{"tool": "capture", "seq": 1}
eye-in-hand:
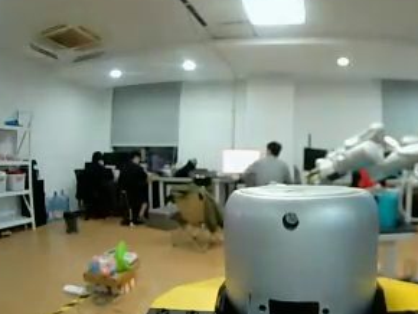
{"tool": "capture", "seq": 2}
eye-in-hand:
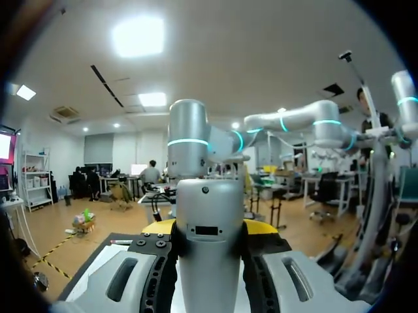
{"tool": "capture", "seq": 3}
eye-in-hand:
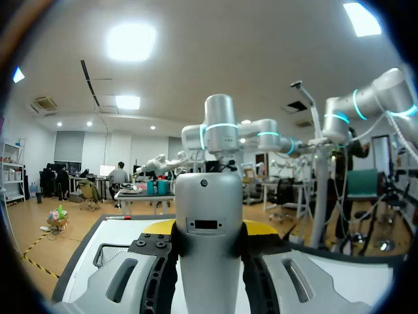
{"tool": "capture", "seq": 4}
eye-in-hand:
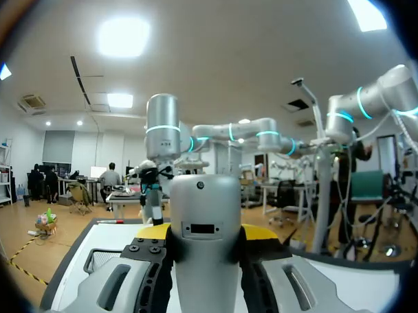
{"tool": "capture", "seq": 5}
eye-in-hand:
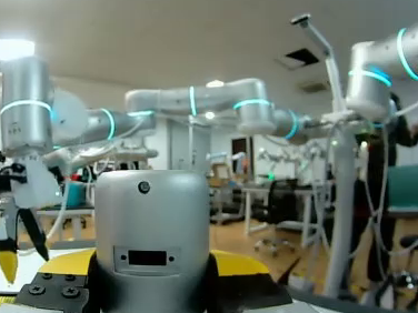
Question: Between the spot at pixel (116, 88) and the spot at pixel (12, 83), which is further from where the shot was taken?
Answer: The spot at pixel (116, 88).

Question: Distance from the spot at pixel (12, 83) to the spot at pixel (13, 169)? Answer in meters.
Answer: 0.16m.

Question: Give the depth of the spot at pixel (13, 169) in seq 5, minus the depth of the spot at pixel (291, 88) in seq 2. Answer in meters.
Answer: -2.00m.

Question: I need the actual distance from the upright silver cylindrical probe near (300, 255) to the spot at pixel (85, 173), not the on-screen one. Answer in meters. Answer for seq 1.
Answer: 5.49m.

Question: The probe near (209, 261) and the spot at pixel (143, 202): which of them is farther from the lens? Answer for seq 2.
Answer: The spot at pixel (143, 202).

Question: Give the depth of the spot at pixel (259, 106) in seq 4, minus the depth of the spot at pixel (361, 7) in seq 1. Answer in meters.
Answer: 0.67m.

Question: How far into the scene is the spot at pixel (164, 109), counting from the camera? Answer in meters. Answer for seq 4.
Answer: 0.37m.

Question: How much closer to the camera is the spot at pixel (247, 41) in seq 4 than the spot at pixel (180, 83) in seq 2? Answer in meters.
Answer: 0.89m.

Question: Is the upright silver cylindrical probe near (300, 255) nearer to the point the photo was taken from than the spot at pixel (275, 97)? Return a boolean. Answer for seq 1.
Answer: True

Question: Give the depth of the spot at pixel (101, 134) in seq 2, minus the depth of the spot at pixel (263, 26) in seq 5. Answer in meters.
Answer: 1.63m.

